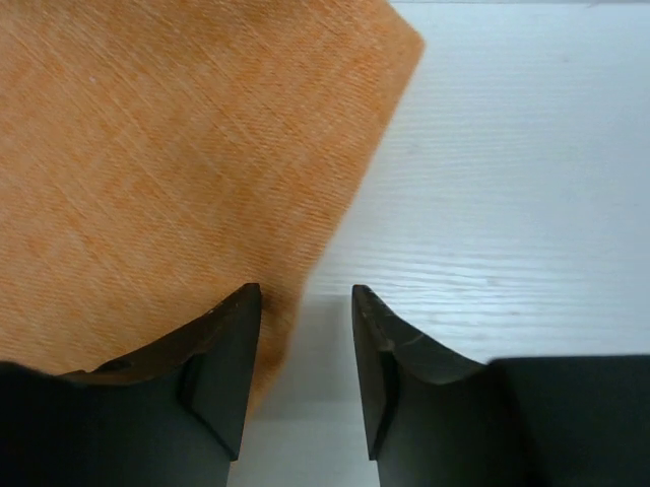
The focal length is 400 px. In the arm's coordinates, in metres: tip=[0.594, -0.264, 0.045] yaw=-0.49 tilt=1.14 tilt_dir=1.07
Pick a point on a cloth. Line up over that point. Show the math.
Cloth: at (174, 152)
Where the gripper would land: (312, 296)
Error right in the picture ≈ -0.059 m
Error up in the picture ≈ 0.059 m
Picture right, in the arm's axes = (cos(yaw), sin(yaw)) = (cos(-0.49), sin(-0.49)) = (0.882, -0.471)
Picture up, in the arm's axes = (-sin(yaw), cos(yaw)) = (0.471, 0.882)
Move = error right · picture right + error up · picture up = -0.059 · (0.882, -0.471) + 0.059 · (0.471, 0.882) = (-0.024, 0.080) m
Goal = tip + move = (0.594, -0.264) + (-0.024, 0.080) = (0.570, -0.184) m
Length of the move = √((-0.024)² + 0.080²) = 0.084 m
Lined up to begin with (within 0.02 m)? 0.084 ≥ 0.02, so no
